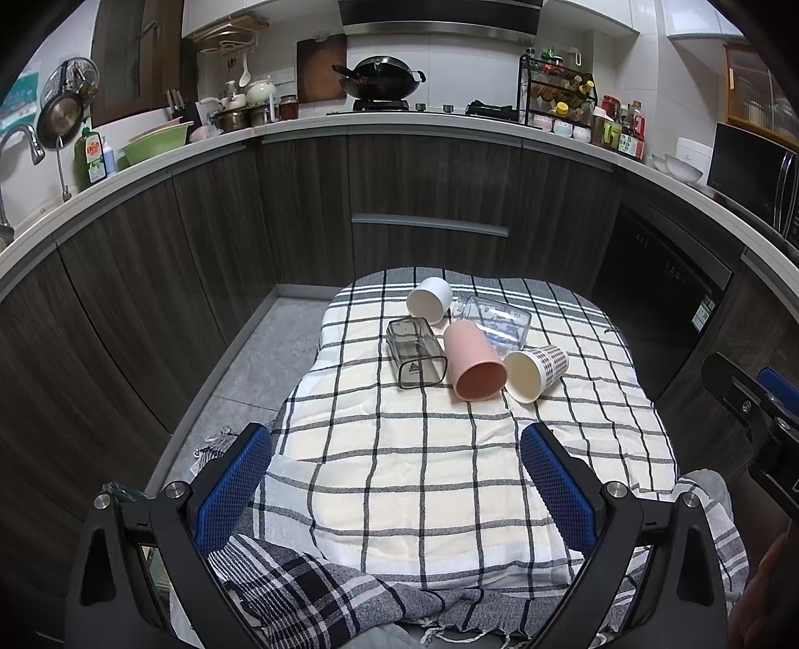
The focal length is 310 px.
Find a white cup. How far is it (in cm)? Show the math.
Position in the image: (429, 300)
Opposite edges: (412, 290), (449, 307)
Span in pixels = sqrt((449 - 412)**2 + (307 - 290)**2) = 41 px
Actual span ~ 6.8 cm
Depth = focal length * actual span / span in pixels = 310 * 6.8 / 41 = 51.4 cm
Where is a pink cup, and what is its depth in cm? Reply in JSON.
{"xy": [473, 361], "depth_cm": 37.0}
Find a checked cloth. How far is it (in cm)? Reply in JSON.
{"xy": [450, 475], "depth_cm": 32.3}
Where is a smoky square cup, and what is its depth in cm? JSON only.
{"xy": [415, 352], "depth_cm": 45.5}
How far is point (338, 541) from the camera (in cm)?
25.7
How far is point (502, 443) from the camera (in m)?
0.352
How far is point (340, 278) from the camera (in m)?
1.280
